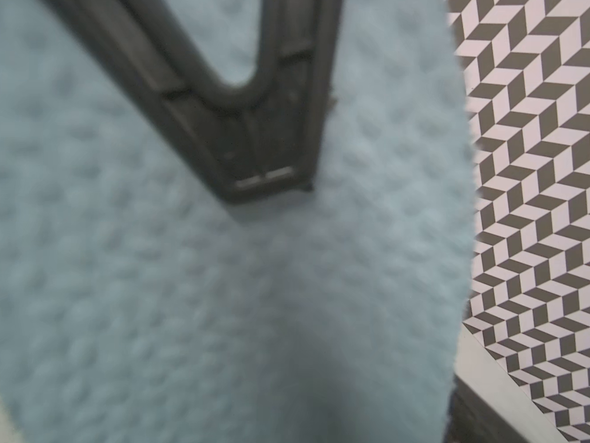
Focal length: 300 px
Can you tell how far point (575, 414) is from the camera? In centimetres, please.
~47.7 centimetres
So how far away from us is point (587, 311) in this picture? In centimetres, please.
~41.6 centimetres
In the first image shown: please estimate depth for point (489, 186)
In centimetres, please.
~41.2 centimetres
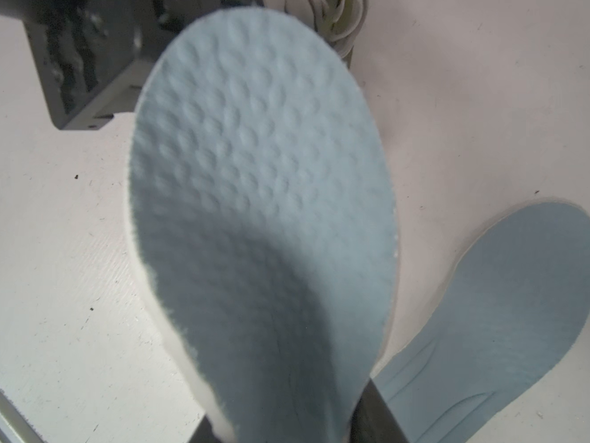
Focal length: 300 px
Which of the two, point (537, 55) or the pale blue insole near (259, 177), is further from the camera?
Point (537, 55)
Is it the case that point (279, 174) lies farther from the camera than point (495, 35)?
No
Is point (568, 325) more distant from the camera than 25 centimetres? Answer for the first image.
Yes
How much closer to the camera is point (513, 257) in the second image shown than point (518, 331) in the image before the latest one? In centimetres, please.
26.2 centimetres
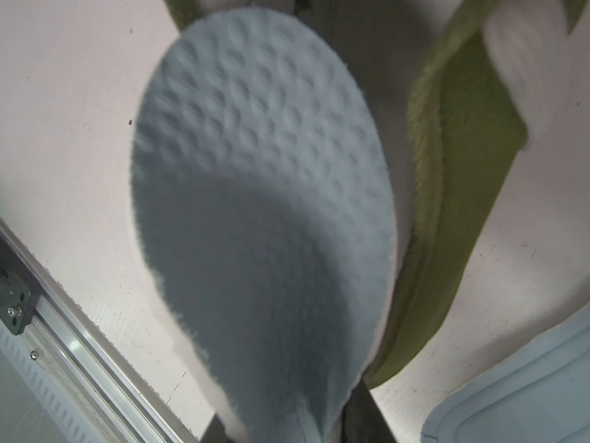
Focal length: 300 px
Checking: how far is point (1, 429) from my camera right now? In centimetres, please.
~33.5 centimetres
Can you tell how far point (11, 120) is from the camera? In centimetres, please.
~26.2 centimetres
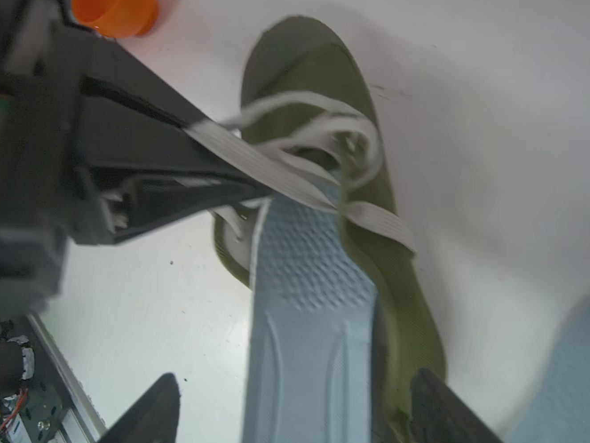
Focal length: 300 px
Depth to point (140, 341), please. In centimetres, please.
~29.6 centimetres
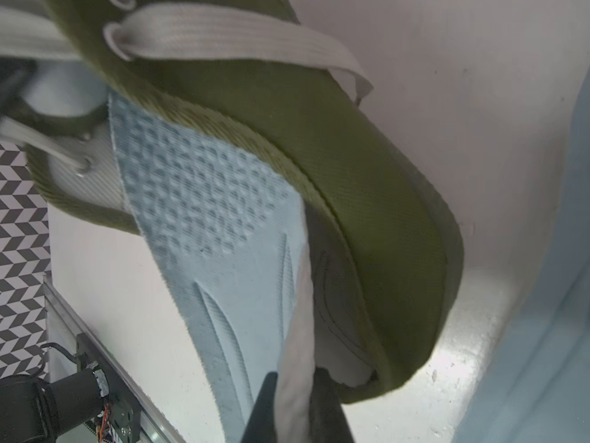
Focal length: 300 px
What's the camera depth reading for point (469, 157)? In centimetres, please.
~13.2 centimetres
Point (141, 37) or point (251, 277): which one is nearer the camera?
Point (141, 37)
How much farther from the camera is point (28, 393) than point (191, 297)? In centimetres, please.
~23.0 centimetres
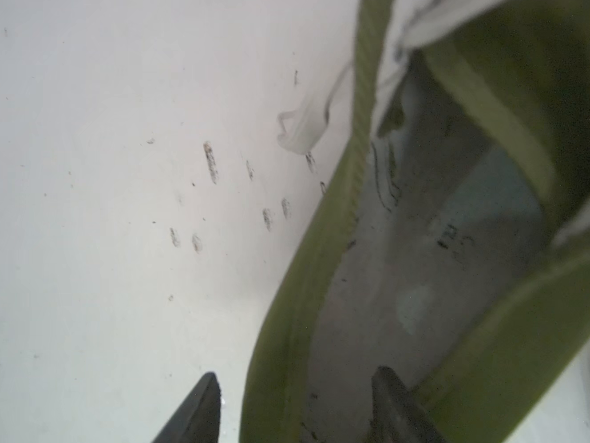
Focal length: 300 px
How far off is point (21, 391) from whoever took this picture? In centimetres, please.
~15.2 centimetres
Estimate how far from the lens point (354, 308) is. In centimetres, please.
~13.7 centimetres
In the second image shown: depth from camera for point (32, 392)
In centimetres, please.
~23.7 centimetres
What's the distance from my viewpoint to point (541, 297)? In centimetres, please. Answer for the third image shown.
~16.2 centimetres
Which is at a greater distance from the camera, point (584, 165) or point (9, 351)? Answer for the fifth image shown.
Point (9, 351)
